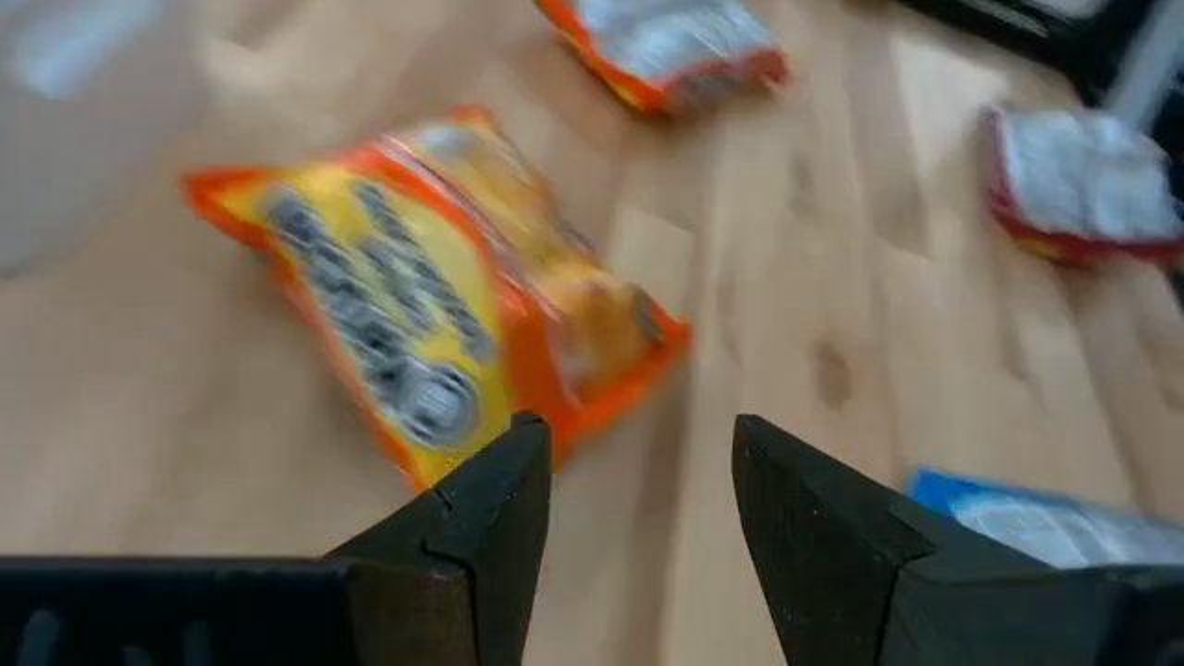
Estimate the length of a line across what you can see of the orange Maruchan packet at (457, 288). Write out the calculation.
Actual size ≈ 12.2 cm
Endpoints: (348, 151), (577, 439)
Size in the image = √((577 − 348)² + (439 − 151)²) = 368 px
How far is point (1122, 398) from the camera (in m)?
0.312
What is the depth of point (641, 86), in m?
0.295
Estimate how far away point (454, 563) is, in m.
0.057
